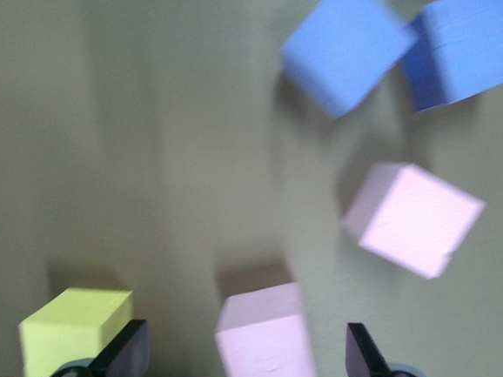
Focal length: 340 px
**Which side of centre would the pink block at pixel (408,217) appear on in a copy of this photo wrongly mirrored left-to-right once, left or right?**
Left

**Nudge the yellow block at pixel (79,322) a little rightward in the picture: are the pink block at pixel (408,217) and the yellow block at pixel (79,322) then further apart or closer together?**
Closer together

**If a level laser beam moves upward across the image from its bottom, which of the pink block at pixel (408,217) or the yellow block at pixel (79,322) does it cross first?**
The yellow block

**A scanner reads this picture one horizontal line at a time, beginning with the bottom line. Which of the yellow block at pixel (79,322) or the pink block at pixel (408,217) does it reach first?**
The yellow block

